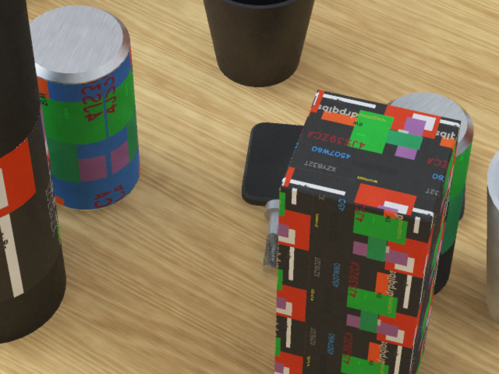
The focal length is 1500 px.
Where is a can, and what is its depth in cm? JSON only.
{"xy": [87, 105], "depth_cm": 87.7}
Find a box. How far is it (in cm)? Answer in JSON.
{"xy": [361, 237], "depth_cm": 71.8}
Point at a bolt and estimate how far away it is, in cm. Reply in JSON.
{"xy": [271, 236], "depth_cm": 92.5}
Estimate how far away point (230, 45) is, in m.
0.995
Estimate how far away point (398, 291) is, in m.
0.740
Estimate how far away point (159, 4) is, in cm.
108.0
